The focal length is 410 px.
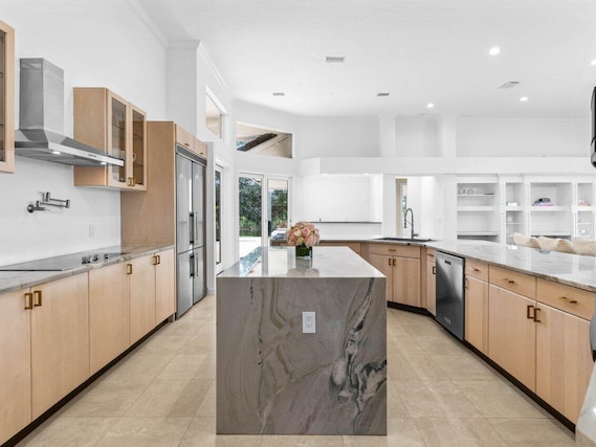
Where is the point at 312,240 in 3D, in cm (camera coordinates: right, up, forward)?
(10, -12, 294)

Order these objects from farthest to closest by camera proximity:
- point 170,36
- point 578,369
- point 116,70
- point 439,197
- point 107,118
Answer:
point 439,197
point 170,36
point 116,70
point 107,118
point 578,369

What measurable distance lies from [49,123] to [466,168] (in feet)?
24.5

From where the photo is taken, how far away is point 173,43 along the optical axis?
208 inches

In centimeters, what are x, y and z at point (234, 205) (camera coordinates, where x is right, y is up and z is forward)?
(-118, 33, 751)

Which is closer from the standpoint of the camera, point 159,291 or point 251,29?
point 159,291

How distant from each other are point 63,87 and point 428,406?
3407 millimetres

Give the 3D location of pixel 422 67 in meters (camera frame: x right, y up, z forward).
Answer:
(1.79, 2.25, 5.94)

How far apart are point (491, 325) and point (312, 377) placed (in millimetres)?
1728

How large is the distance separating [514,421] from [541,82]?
233 inches

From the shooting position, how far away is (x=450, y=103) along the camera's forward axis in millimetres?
7693

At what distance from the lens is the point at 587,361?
2117 mm

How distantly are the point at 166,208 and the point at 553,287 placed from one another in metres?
3.55

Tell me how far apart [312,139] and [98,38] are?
5.58 metres

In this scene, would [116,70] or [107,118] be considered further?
[116,70]

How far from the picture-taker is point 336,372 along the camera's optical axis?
2.25 meters

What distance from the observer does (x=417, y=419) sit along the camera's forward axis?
7.91 ft

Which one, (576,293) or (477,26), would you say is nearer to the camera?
(576,293)

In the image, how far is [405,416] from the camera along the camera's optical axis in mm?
2448

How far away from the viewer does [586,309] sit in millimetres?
2158

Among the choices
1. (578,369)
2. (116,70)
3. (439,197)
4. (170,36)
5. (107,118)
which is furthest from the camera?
(439,197)

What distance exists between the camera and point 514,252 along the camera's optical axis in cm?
370

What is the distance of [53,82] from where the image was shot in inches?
114
